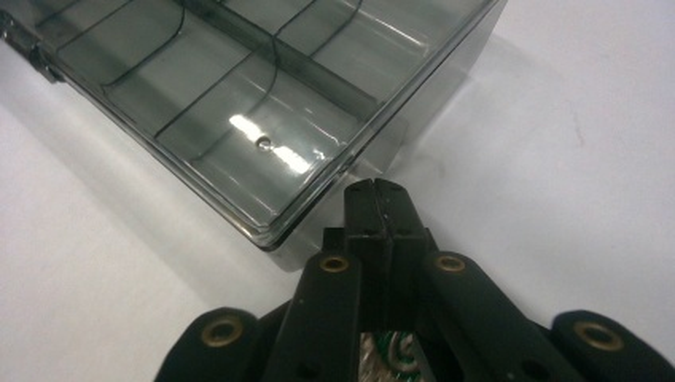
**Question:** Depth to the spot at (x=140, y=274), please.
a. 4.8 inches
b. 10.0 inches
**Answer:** a

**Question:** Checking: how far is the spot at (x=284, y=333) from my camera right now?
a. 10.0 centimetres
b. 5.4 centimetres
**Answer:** b

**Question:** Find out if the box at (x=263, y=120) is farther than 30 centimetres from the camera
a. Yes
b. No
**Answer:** b

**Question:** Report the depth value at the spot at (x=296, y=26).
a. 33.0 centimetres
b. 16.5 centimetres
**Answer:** b

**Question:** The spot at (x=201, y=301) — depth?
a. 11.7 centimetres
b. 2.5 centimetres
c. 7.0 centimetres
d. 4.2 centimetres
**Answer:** a

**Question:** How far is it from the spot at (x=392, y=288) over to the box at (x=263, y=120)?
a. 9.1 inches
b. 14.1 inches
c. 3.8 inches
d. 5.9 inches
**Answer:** c

